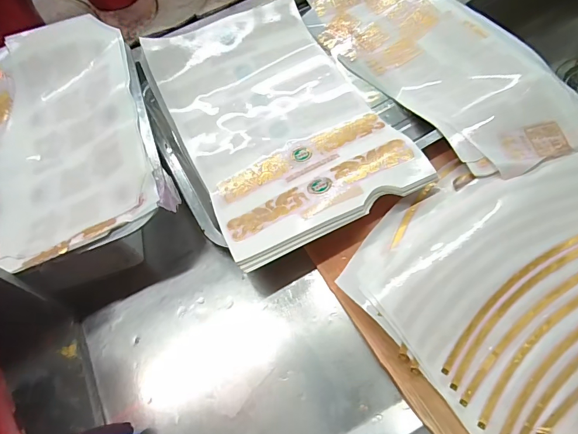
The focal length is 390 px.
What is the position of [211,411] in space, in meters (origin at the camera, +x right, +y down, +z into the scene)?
(-0.058, 0.146, 0.296)

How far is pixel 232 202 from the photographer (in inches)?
14.23

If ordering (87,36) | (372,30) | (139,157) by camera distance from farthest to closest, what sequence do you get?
1. (372,30)
2. (87,36)
3. (139,157)

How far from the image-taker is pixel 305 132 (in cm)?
40.2

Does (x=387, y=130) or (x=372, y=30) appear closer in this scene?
(x=387, y=130)

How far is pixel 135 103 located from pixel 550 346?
1.294 feet

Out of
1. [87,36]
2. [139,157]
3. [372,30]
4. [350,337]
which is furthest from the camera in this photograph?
[372,30]

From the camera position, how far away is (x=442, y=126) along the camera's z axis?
0.36 m

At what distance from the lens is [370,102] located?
0.41 metres

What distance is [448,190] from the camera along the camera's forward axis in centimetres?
34.4

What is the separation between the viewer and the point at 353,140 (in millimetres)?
381

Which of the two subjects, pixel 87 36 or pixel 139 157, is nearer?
pixel 139 157

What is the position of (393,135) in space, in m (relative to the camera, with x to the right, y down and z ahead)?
(0.100, -0.078, 0.373)

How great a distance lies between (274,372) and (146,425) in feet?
0.33

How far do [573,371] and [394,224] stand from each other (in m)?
0.16

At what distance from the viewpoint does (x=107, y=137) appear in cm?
35.2

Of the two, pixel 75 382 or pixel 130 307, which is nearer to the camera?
pixel 75 382

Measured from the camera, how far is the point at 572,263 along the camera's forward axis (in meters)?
0.30

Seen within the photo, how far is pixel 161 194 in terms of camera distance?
0.32m

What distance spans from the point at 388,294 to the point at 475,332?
67 mm

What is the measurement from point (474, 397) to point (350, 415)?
0.281 feet

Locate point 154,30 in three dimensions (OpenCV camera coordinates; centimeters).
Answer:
(-16.4, -22.8, 48.2)

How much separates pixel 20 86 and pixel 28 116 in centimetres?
4.6
